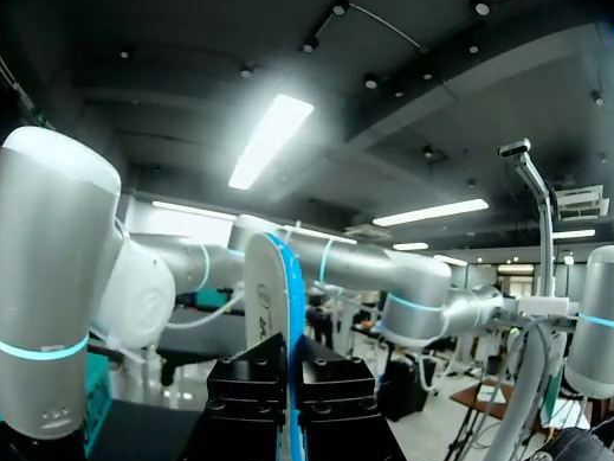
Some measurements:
The camera sees pixel x=465, y=135 at a depth of 2.75 meters.
The camera sees pixel x=414, y=148 at a depth of 3.42 meters.
The camera sees pixel x=432, y=88 at a depth of 1.69 meters.
The camera sees pixel x=301, y=64 at a depth of 2.08 meters.
The camera sees pixel x=360, y=61 at a depth of 1.94 meters.
The camera sees pixel x=146, y=224 at a depth of 5.04 meters.
The straight-line distance between pixel x=301, y=64 and pixel x=460, y=88 is 1.49 meters.
